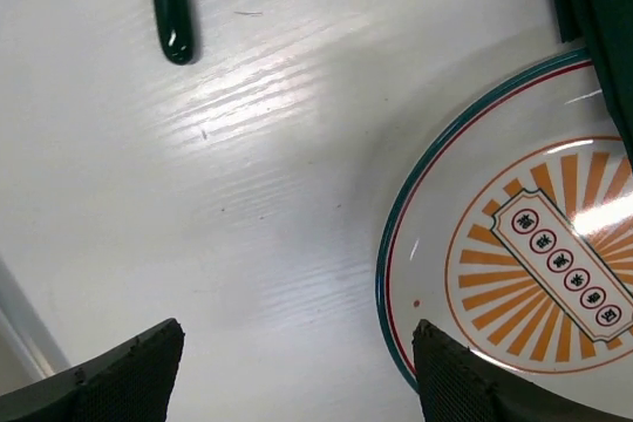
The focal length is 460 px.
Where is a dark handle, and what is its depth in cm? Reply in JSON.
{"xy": [176, 11], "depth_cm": 19.0}
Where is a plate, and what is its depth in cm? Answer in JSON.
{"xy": [525, 242], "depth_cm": 22.4}
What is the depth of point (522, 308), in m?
0.237
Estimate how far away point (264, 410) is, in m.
0.279
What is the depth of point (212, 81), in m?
0.206
